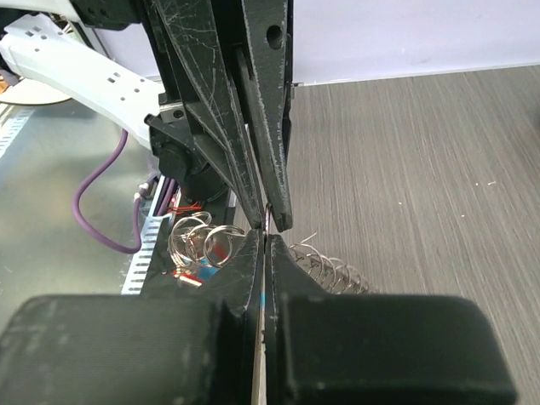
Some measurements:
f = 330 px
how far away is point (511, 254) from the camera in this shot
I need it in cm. It's about 36.1 centimetres away.
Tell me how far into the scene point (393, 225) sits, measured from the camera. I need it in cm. About 40.3 centimetres from the camera.
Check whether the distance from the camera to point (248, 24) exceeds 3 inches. yes
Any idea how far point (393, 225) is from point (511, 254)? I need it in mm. About 125 millimetres.
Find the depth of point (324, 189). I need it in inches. I'd estimate 17.8 inches.
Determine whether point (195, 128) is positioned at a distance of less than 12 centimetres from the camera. no
